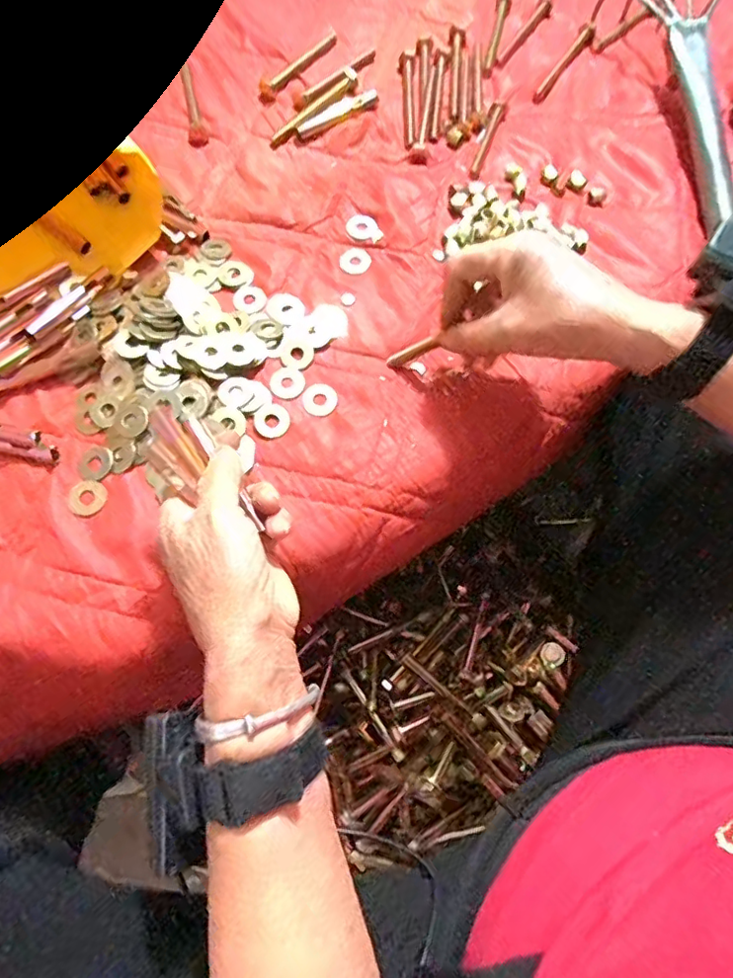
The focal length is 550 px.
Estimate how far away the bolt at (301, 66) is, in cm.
51.5
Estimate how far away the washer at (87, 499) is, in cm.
36.6
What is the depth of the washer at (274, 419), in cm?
39.2
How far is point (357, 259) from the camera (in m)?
0.45
